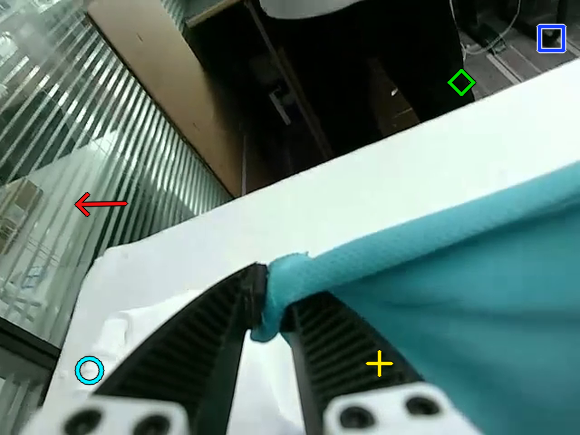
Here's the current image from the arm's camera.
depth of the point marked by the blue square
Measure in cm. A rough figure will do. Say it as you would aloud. one hundred seventy centimetres
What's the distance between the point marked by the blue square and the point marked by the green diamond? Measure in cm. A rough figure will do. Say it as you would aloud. ninety-four centimetres
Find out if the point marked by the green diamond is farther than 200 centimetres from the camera no
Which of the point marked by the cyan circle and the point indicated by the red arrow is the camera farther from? the point indicated by the red arrow
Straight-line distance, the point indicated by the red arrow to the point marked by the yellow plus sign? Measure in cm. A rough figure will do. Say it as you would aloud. seventy-seven centimetres
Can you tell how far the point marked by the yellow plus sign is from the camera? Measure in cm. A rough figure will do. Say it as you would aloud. nine centimetres
